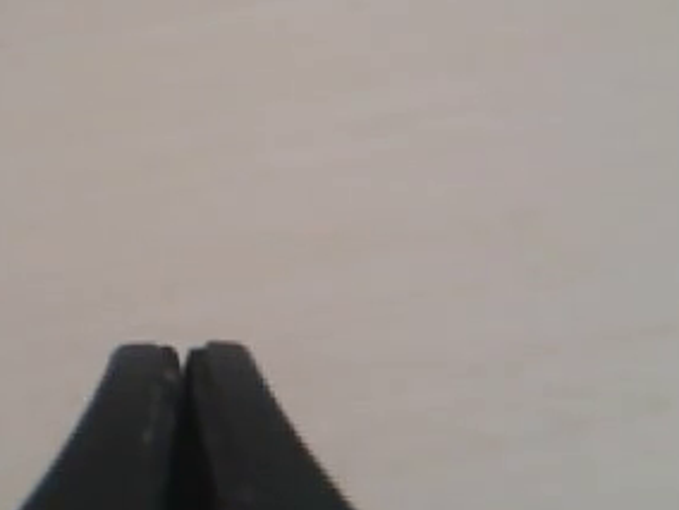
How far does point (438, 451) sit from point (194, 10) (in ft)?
0.874

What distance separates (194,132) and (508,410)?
171 mm

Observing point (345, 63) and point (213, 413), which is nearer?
point (213, 413)

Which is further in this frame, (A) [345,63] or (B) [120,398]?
(A) [345,63]

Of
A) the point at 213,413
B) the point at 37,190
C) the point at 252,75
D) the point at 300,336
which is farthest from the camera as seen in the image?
the point at 252,75

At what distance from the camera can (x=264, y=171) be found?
44.5cm

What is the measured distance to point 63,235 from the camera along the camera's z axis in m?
0.412

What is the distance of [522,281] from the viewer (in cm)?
40.4

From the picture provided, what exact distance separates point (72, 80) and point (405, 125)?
5.57 inches

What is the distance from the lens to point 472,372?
0.373 meters

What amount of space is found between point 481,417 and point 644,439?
44 mm

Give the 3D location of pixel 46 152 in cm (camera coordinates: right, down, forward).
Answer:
(-11.4, -3.9, 44.9)

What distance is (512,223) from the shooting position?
0.426m

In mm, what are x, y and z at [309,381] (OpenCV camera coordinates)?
(-9, 38, 366)

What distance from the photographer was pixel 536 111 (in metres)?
0.481

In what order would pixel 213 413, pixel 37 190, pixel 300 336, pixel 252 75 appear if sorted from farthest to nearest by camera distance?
pixel 252 75 → pixel 37 190 → pixel 300 336 → pixel 213 413

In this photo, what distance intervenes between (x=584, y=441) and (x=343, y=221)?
114 mm

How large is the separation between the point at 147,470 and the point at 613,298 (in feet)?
1.064

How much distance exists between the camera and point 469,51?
51.4 cm

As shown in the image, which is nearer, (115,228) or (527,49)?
(115,228)

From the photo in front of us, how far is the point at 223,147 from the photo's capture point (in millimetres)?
456

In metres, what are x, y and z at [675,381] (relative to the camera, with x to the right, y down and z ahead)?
(0.097, 0.036, 0.375)

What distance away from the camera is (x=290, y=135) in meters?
0.462
